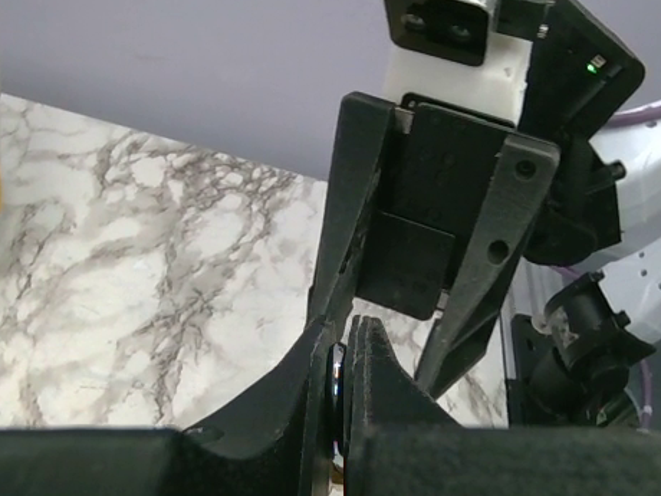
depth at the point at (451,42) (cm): 20.7
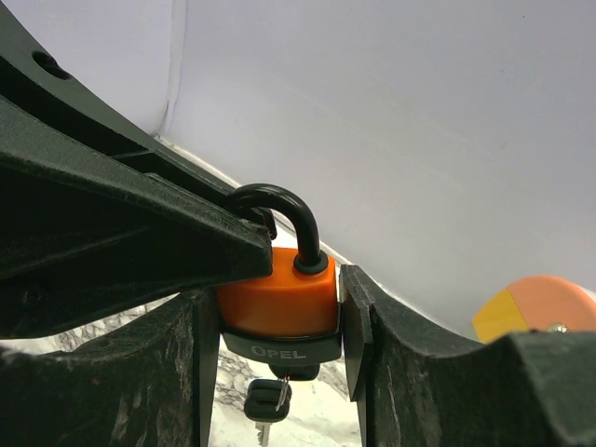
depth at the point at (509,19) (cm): 46.0
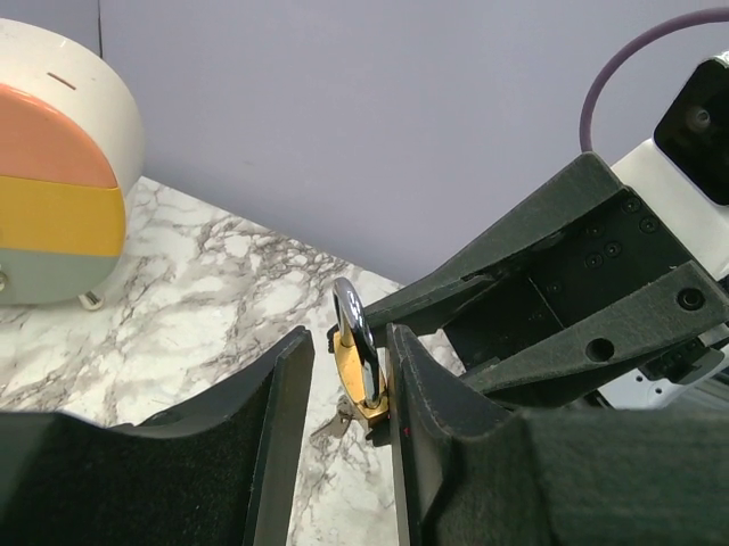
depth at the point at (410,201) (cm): 70.7
